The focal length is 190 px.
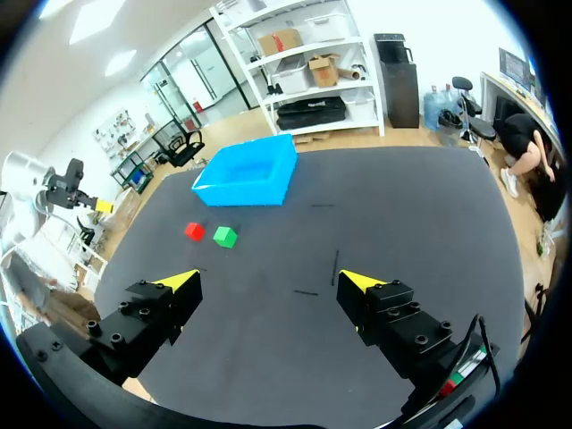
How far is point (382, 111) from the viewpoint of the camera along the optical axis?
1.610 metres

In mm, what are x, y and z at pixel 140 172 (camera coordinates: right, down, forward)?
(-2680, -704, 3025)

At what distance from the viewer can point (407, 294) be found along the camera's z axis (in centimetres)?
6.3

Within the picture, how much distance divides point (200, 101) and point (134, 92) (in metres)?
1.649

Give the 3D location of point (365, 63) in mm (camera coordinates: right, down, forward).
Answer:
(863, -1391, 1253)

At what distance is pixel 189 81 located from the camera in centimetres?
304.5

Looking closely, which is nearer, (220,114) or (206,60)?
(206,60)

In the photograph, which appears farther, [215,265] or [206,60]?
[206,60]

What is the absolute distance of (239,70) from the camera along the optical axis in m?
2.851

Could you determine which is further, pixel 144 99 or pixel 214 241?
pixel 144 99

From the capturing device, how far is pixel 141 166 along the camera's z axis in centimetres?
302.0

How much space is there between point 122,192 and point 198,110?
2.434 m

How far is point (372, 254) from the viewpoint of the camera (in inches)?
9.82

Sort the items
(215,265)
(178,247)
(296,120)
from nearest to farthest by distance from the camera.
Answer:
1. (215,265)
2. (178,247)
3. (296,120)

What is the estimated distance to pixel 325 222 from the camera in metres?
0.320

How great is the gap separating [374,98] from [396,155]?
1.420 metres

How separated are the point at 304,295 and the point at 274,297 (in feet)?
0.150

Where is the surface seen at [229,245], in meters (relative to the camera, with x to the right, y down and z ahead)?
(-0.089, 0.071, 0.353)

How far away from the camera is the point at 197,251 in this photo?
39.2 cm

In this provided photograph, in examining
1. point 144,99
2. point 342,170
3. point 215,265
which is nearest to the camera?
point 215,265

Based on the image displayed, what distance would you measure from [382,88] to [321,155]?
1757mm

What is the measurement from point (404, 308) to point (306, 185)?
0.350 m

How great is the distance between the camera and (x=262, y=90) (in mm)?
3089
